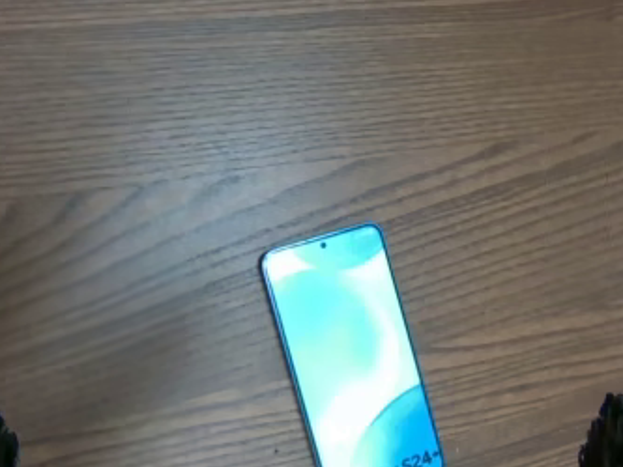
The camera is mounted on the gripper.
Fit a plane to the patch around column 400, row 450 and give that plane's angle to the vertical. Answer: 88°.
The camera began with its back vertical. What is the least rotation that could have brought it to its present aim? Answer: 72°.
